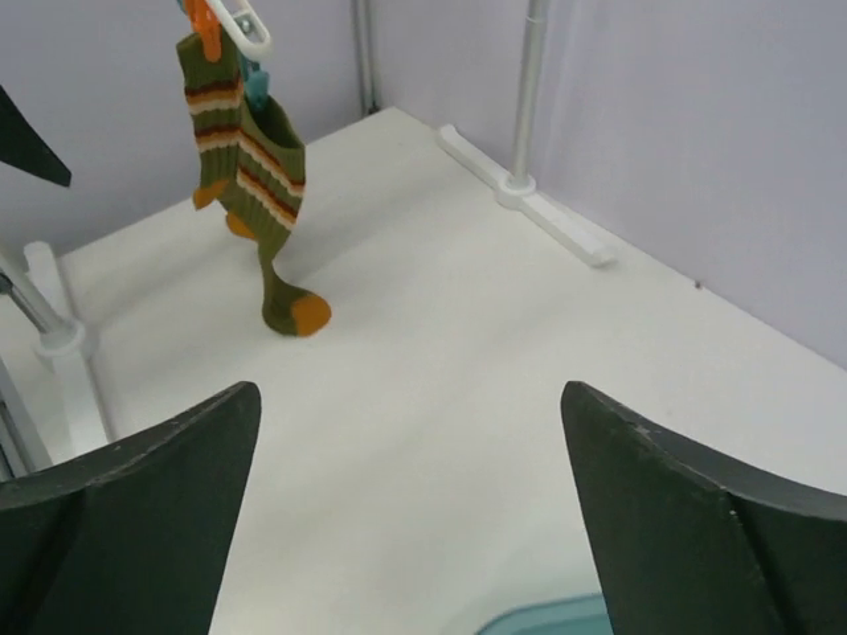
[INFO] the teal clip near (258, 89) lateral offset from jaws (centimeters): left: 13
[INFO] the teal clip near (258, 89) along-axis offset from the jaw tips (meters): 0.34
